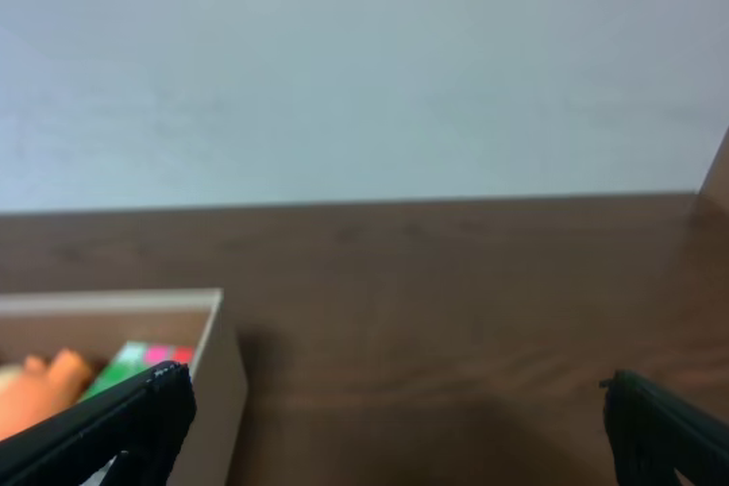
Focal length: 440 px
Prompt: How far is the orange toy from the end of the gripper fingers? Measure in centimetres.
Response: 28.2

